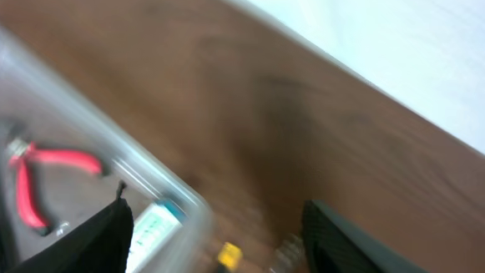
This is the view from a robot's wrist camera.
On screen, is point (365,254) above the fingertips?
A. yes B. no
B. no
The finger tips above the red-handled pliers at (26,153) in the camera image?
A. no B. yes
A. no
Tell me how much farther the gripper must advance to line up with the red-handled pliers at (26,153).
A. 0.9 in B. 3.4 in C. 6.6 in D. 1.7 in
C. 6.6 in
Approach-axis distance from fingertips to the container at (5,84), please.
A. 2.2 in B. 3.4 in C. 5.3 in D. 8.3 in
D. 8.3 in
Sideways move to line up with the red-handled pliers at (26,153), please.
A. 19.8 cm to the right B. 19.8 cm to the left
B. 19.8 cm to the left
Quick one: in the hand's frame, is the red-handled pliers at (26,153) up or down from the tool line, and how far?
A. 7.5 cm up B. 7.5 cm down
B. 7.5 cm down
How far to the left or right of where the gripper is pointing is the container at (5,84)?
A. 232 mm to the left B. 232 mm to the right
A. 232 mm to the left
